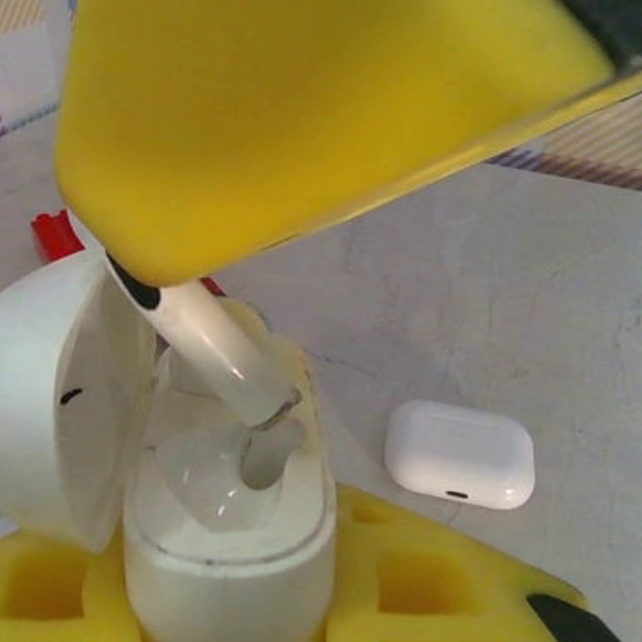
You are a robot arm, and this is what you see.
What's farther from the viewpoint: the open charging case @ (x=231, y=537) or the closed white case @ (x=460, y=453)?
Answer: The closed white case
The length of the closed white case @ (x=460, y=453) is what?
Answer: 0.059 m
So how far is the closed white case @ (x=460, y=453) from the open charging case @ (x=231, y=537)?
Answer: 0.236 m
